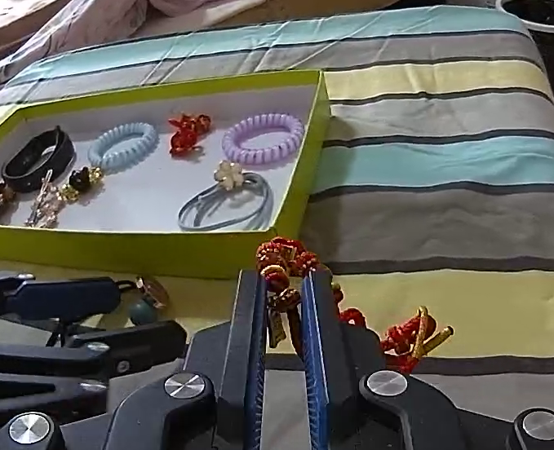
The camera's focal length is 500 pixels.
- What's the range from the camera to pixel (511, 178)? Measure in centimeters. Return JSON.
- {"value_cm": 24.4}
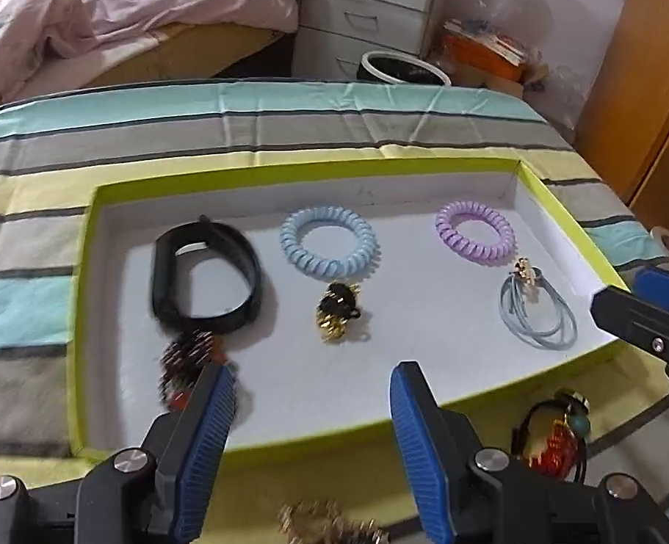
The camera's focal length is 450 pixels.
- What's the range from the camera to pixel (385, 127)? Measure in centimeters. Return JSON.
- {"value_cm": 35.9}
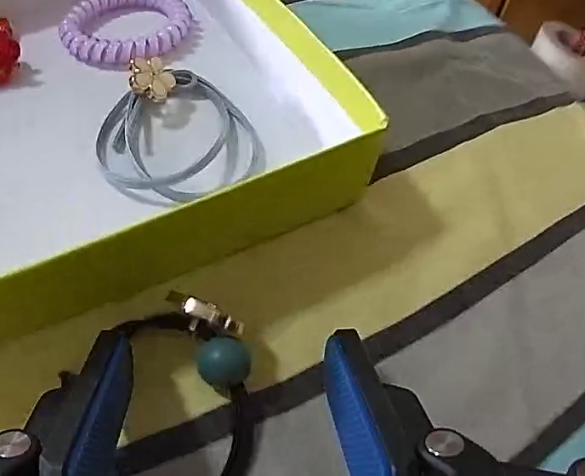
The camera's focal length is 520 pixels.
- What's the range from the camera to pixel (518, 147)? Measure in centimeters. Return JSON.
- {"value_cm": 18.9}
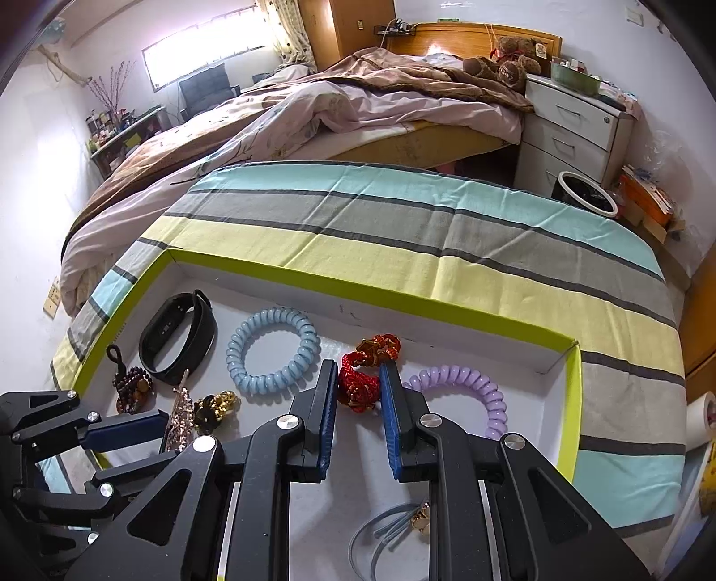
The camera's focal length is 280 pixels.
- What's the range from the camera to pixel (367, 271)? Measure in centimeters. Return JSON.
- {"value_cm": 17.8}
